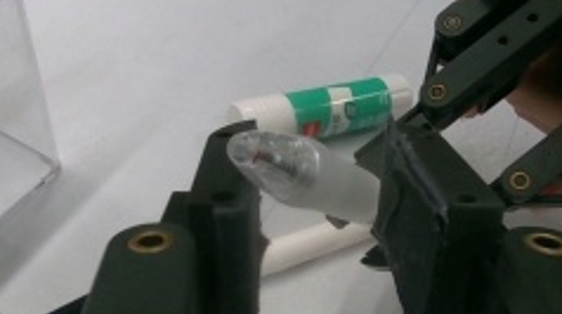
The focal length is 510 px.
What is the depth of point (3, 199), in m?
0.201
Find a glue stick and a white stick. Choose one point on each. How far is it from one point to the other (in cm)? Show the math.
Glue stick: pixel (345, 107), depth ~ 24.9 cm
White stick: pixel (312, 244), depth ~ 21.0 cm
Difference in the image plane ~ 6.7 cm
Depth difference = 24.9 - 21.0 = 3.9 cm
Straight-line distance = sqrt(difference in the image plane**2 + depth difference**2) = sqrt(6.7**2 + 3.9**2) = 7.8 cm
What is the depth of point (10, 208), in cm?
20.8
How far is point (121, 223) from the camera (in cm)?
21.3
